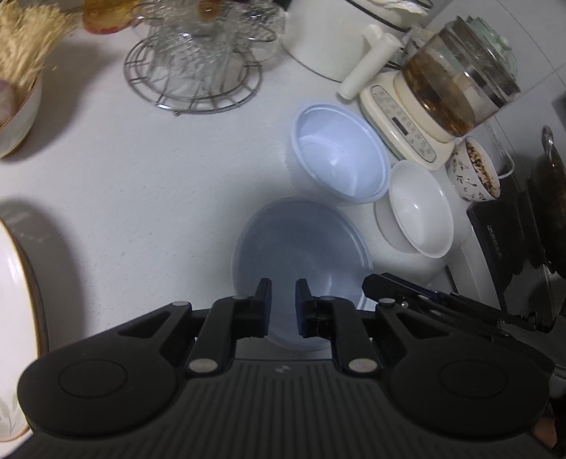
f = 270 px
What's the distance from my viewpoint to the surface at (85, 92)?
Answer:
~8.3 inches
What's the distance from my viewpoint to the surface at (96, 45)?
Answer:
~9.0 inches
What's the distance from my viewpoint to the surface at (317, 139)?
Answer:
~12.1 inches
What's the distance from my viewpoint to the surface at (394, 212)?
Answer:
~10.3 inches
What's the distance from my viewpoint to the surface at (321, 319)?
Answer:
~4.1 inches
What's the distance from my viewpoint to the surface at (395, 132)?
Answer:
~12.8 inches
